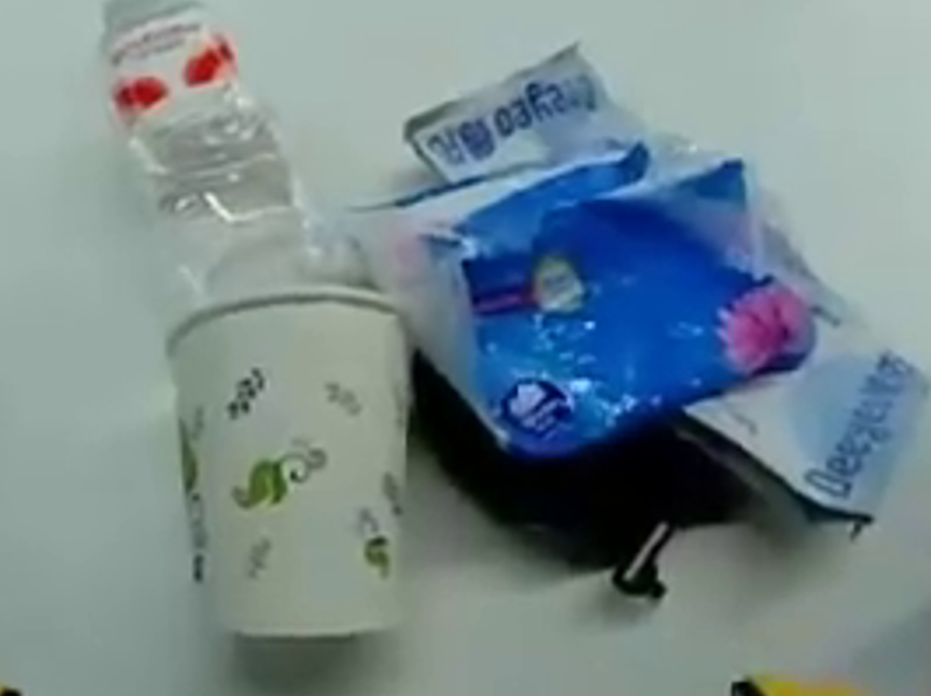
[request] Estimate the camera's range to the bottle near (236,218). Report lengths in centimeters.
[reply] 27.2 cm
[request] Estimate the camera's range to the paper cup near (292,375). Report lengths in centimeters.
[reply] 17.4 cm
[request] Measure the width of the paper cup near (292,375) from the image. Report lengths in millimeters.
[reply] 55 mm
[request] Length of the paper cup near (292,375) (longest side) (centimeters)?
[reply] 8.1 cm
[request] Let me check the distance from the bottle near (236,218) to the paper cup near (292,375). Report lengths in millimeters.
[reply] 118 mm
